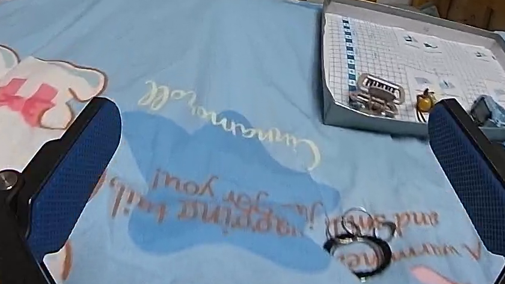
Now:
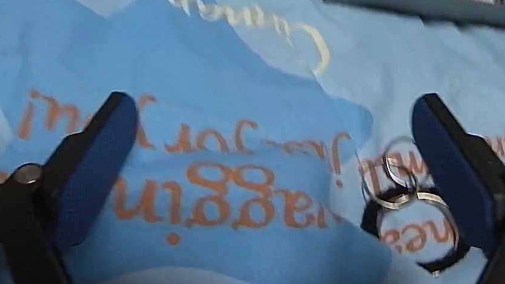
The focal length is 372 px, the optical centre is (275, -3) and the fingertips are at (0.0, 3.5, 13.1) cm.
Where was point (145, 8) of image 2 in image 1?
[211, 130]
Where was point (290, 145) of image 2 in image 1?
[285, 205]
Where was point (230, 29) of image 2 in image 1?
[259, 143]
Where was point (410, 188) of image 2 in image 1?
[355, 235]
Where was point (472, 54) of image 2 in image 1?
[423, 159]
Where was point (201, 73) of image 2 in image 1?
[241, 166]
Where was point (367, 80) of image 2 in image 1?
[341, 173]
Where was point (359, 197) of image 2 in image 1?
[323, 235]
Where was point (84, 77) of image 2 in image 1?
[181, 164]
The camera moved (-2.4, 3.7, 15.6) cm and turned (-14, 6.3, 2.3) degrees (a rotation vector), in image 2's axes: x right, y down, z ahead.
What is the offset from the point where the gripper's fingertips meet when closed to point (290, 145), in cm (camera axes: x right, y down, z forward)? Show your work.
Match in image 1: (285, 205)
Lens distortion: too large to triangulate
Estimated depth ≈ 15.8 cm
Right of the camera ≈ 0.7 cm
Down from the camera ≈ 6.7 cm
From the fingertips = (right, down, depth) − fingertips = (0.7, 6.7, 15.8) − (0.0, 3.5, 13.1) = (0.7, 3.2, 2.7) cm
Would the fingertips close on that exact spot? no
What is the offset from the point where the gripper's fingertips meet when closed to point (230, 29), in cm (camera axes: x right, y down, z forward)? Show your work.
Match in image 1: (259, 143)
Lens distortion: too large to triangulate
Estimated depth ≈ 20.9 cm
Right of the camera = (x − centre x) × depth ÷ focal length = (230 − 275) × 20.9 ÷ 372 = -2.5 cm
Down from the camera = (y − centre y) × depth ÷ focal length = (29 − (-3)) × 20.9 ÷ 372 = 1.8 cm
From the fingertips = (right, down, depth) − fingertips = (-2.5, 1.8, 20.9) − (0.0, 3.5, 13.1) = (-2.5, -1.7, 7.8) cm
Would the fingertips close on that exact spot? no
